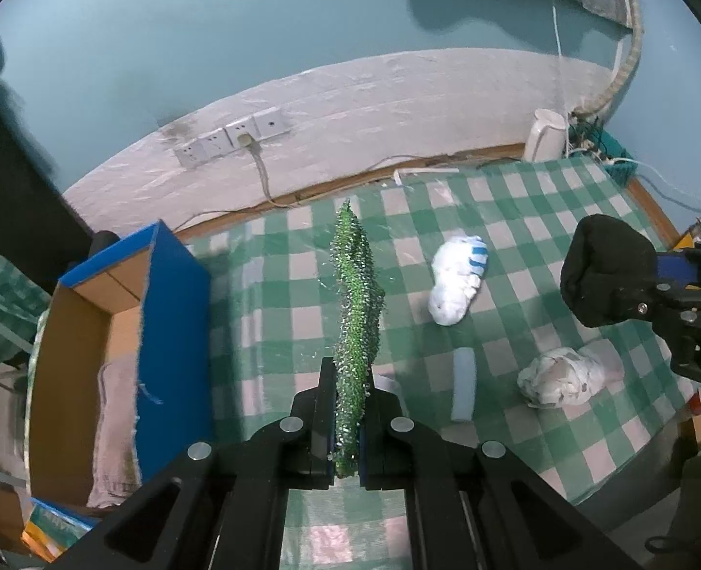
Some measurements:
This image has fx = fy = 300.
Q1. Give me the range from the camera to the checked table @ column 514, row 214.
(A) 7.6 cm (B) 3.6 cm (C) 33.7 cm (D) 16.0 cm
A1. C

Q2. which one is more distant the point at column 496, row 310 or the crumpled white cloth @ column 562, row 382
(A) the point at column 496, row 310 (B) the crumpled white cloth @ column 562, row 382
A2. A

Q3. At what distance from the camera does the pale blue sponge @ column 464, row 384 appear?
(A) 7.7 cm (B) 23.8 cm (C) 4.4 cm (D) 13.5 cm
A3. B

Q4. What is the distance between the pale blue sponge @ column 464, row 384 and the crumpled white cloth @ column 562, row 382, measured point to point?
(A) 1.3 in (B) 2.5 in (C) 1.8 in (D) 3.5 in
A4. D

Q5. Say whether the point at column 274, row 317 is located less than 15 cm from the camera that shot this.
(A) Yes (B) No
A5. B

